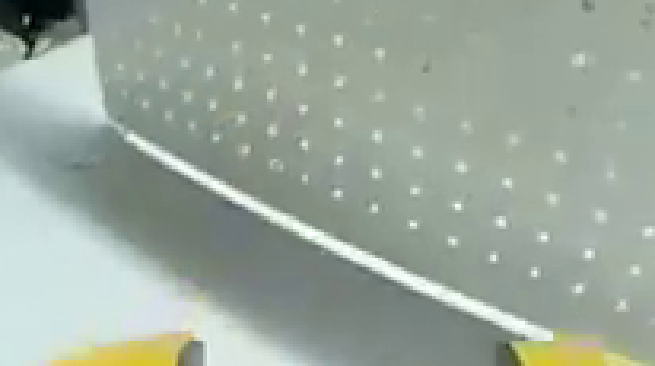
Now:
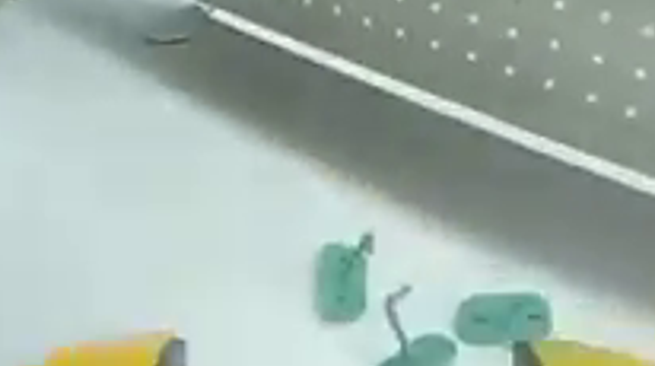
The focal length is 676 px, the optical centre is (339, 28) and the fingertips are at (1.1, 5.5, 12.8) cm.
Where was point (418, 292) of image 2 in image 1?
out of view
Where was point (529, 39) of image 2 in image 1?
[433, 183]
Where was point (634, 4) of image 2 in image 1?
[542, 149]
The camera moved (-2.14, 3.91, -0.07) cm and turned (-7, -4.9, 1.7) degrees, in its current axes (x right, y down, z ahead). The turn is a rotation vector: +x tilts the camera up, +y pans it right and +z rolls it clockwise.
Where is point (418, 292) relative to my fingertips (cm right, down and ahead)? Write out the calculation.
Match in image 1: out of view, so can't triangulate
Depth by eye: about 31.3 cm
Right of the camera: about 3.9 cm
Down from the camera: about 13.0 cm
From the fingertips = (right, down, depth) - fingertips = (3.9, 13.0, 31.3) - (1.1, 5.5, 12.8) = (2.8, 7.5, 18.5) cm
Would the fingertips close on that exact spot? no
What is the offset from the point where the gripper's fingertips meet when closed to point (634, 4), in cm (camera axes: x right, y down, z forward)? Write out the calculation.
Match in image 1: (542, 149)
Lens distortion: too large to triangulate
Depth by eye: about 31.4 cm
Right of the camera: about 14.7 cm
Down from the camera: about -1.2 cm
From the fingertips = (right, down, depth) - fingertips = (14.7, -1.2, 31.4) - (1.1, 5.5, 12.8) = (13.6, -6.7, 18.6) cm
Would the fingertips close on that exact spot? no
